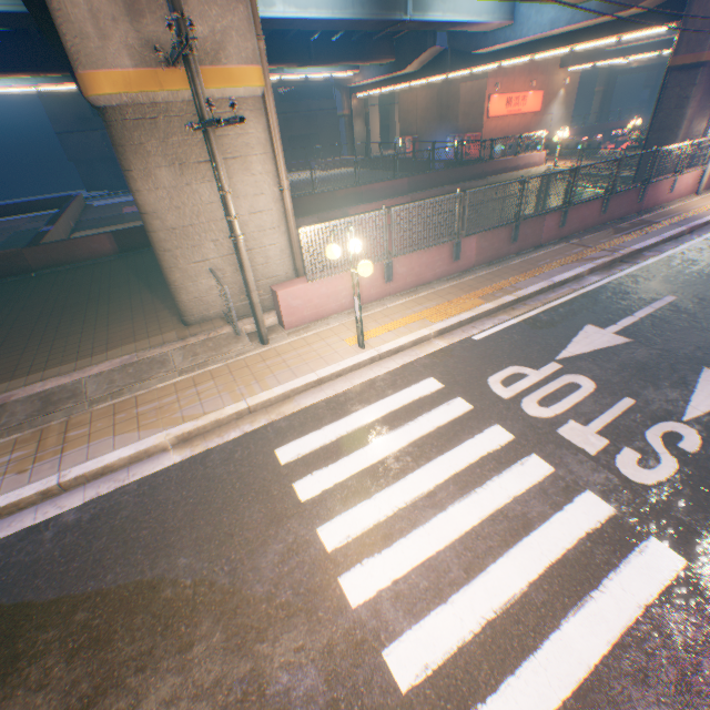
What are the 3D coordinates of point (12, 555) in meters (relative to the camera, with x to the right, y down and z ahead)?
(-4.34, 2.54, 4.50)

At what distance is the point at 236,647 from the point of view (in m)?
3.48

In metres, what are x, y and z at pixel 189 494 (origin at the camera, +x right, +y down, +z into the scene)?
(-2.35, 1.98, 5.04)

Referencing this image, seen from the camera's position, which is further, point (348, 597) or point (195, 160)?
point (195, 160)

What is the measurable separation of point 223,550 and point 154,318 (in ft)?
22.9

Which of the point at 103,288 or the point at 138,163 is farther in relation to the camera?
the point at 103,288

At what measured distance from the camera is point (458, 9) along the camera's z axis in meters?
18.0

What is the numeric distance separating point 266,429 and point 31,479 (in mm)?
3426

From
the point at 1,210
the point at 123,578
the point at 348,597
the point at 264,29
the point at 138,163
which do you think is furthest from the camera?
the point at 1,210

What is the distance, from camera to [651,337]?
723cm

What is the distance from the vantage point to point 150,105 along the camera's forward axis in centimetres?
658

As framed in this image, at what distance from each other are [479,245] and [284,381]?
23.5 ft

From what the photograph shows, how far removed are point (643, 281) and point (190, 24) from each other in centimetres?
1117

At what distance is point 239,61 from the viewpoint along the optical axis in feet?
22.6

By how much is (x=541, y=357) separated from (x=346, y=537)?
16.8ft

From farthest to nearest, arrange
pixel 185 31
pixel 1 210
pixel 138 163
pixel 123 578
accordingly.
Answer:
pixel 1 210
pixel 138 163
pixel 185 31
pixel 123 578

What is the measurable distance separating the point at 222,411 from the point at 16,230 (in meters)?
27.3

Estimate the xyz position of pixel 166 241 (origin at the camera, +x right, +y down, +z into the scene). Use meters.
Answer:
(-4.06, -2.46, 7.67)

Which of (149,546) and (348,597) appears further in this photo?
(149,546)

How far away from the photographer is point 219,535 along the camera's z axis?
4.48m

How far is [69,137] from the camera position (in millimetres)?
35719

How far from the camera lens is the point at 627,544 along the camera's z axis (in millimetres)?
3955

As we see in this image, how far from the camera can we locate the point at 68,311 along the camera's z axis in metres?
10.3
